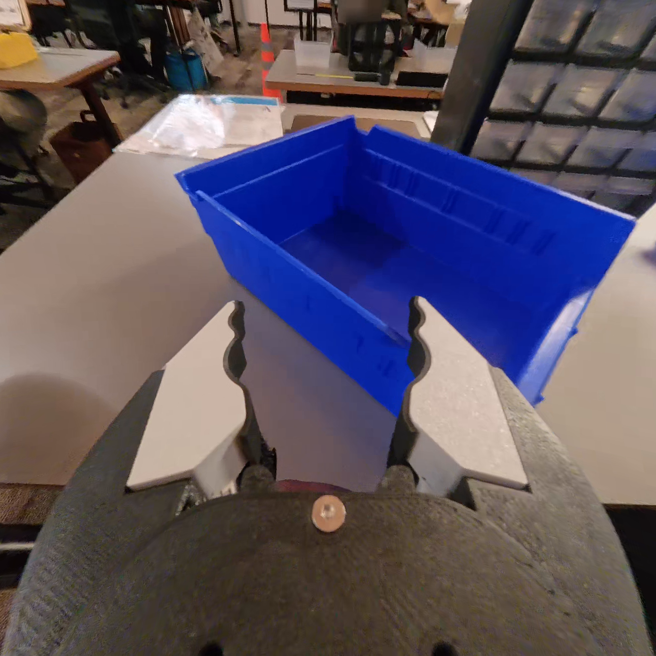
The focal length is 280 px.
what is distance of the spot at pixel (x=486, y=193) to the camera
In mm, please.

251 mm

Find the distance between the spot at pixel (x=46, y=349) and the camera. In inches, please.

9.2 in

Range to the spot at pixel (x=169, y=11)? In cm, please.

318.9 cm

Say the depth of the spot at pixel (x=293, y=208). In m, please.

0.313 m

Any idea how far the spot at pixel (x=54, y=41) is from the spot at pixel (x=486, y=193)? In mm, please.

5535 mm

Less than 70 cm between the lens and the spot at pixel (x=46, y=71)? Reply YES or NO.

NO

